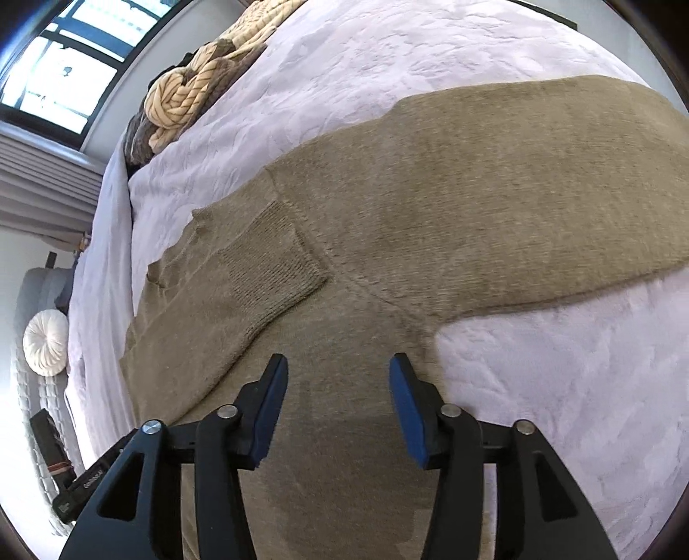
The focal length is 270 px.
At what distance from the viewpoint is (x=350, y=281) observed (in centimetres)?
14.8

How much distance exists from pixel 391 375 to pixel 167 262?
11.61 inches

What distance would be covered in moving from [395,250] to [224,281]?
0.142 metres

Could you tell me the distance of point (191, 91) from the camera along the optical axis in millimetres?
331

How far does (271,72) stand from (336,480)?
0.425 m

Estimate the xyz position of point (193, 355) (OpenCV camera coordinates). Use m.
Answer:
(-0.132, 0.057, 0.213)

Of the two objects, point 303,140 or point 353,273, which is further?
point 303,140

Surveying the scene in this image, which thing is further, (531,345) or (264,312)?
(264,312)

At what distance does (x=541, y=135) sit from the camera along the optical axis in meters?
0.095

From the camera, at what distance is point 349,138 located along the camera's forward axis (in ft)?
0.542

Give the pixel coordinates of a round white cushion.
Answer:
(45,344)

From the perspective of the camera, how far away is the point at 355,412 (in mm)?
132

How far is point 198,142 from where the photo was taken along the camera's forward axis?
277mm

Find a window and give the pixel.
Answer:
(60,64)

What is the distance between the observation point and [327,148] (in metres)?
0.176

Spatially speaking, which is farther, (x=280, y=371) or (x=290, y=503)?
(x=290, y=503)

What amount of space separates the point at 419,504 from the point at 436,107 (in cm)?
22.6

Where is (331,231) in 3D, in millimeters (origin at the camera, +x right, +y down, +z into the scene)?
(-4, -37, 160)

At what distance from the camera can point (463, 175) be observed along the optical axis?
12.0 cm
